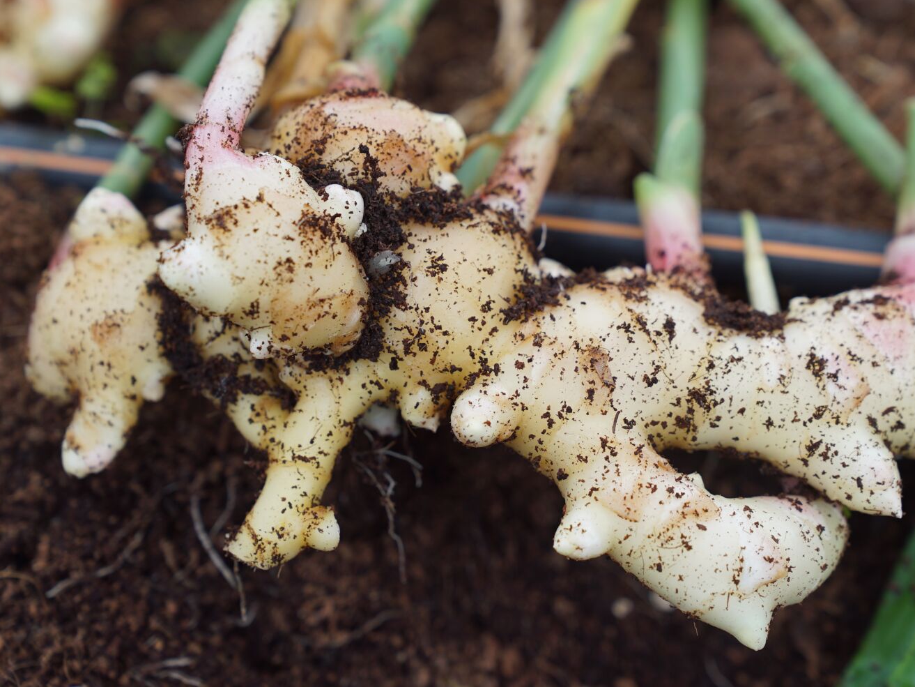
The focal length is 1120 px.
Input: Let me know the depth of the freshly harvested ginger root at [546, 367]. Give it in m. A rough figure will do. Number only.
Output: 0.23
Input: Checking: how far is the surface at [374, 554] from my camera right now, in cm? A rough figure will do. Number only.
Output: 29
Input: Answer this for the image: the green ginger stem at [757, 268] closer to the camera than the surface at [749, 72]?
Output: yes
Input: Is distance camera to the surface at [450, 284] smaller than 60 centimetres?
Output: yes
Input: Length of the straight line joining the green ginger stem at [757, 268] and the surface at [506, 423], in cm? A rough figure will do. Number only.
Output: 8
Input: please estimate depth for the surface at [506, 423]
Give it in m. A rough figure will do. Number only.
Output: 0.23
